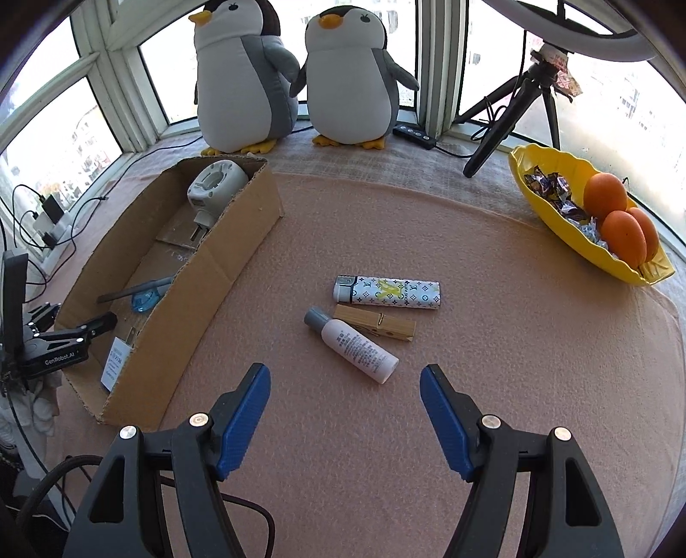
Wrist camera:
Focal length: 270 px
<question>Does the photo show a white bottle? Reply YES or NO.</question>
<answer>YES</answer>
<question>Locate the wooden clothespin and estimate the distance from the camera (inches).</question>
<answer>x=382, y=325, 7.1 in</answer>
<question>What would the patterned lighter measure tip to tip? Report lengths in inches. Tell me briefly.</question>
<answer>I'd put the patterned lighter at 3.2 in.</answer>
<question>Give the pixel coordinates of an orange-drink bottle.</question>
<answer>This photo doesn't show any orange-drink bottle.</answer>
